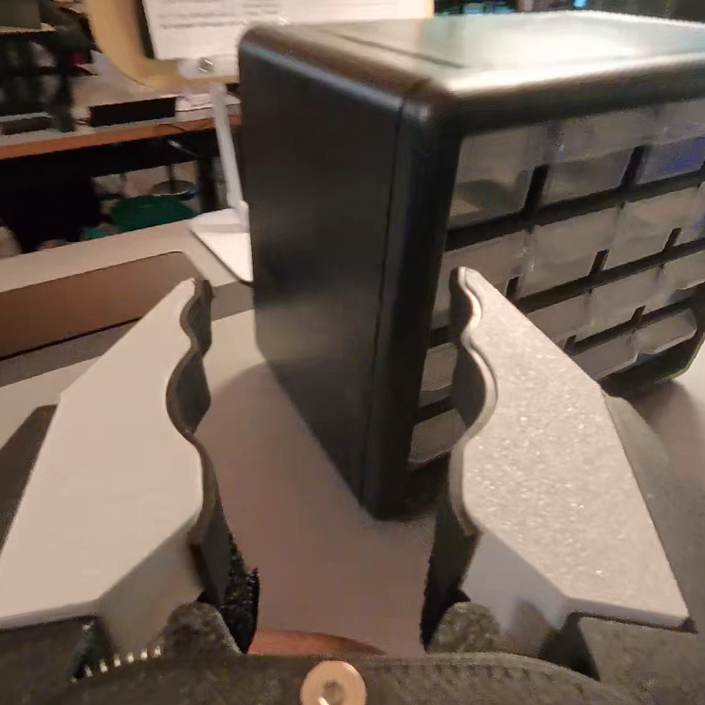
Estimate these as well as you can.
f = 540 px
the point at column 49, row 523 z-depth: 7 centimetres.
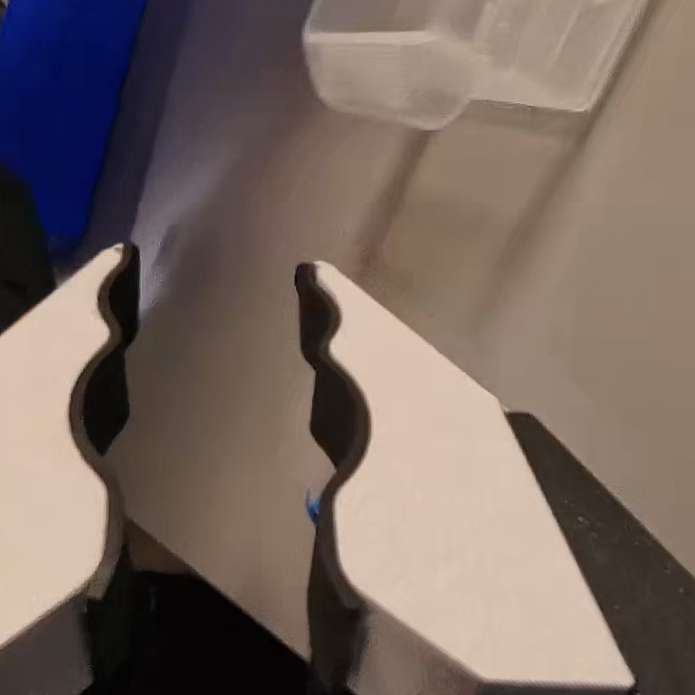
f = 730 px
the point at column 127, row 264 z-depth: 12 centimetres.
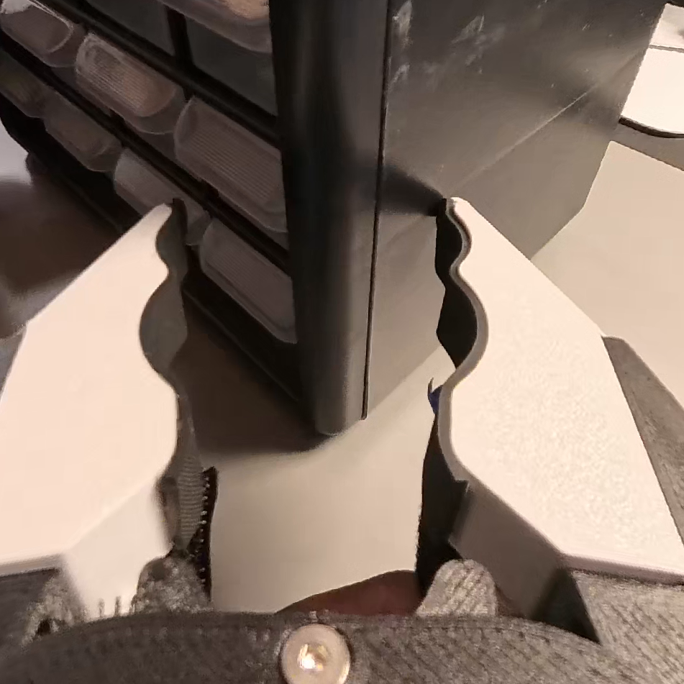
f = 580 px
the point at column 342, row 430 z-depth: 20 centimetres.
